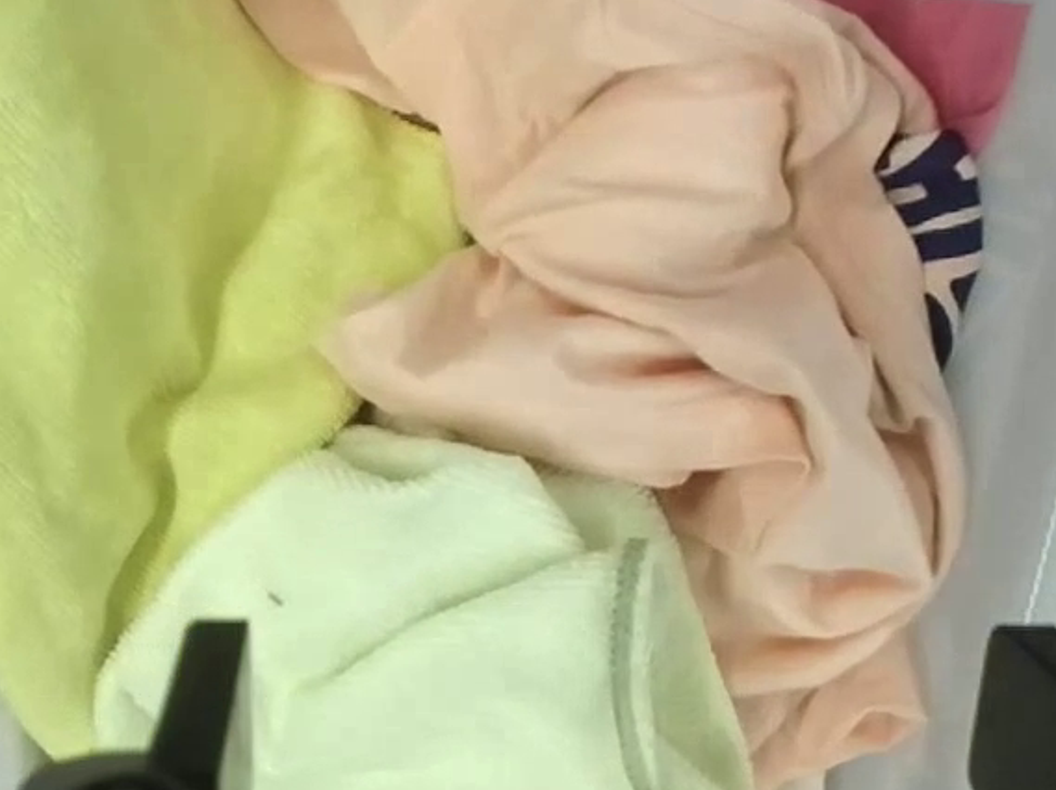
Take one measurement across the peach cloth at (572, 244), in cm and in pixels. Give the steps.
Actual span ~ 13.4 cm
Edges: (398, 418), (817, 0)
Span in the image = sqrt((817 - 398)**2 + (418 - 0)**2) = 592 px
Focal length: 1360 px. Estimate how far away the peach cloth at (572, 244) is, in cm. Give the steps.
Depth = focal length * actual span / span in the image = 1360 * 13.4 / 592 = 30.8 cm
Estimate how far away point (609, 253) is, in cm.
32.0
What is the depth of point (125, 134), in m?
0.305
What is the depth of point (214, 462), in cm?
33.8
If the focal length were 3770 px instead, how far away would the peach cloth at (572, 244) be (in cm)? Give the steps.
Depth = focal length * actual span / span in the image = 3770 * 13.4 / 592 = 85.3 cm
